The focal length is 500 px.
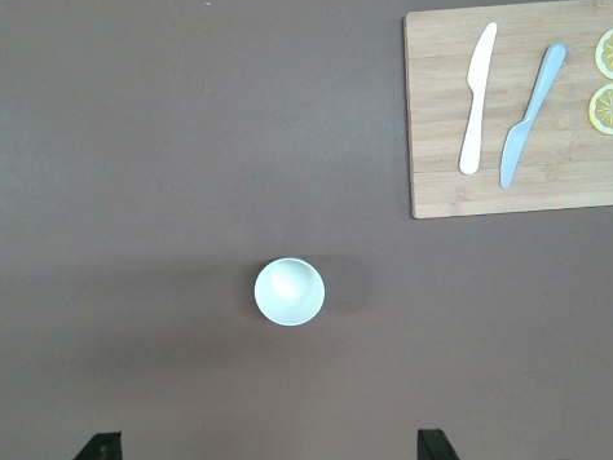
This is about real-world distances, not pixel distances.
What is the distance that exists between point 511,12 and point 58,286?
64.1cm

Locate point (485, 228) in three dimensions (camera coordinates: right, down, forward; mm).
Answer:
(223, -2, 624)

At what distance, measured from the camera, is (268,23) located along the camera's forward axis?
601mm

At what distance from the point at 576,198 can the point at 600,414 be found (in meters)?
0.292

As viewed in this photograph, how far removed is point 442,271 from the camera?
0.630m

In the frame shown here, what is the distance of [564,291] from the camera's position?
2.075ft

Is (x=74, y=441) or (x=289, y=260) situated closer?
(x=289, y=260)

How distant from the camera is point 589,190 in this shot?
60.8cm

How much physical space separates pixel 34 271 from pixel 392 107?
492 millimetres

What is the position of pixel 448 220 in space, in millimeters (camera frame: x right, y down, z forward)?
(176, -11, 624)

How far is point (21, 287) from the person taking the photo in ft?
2.063

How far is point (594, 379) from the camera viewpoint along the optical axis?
644 millimetres

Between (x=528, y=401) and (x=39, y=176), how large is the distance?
68.8cm

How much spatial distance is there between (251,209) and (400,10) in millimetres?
294

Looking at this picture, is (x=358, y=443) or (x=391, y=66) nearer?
(x=391, y=66)

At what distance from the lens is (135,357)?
0.638 m

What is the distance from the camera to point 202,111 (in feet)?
2.003

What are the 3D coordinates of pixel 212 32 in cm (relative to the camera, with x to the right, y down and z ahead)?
(-11.1, -23.3, 60.2)

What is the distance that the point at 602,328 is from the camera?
0.637 metres

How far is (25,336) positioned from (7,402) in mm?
96
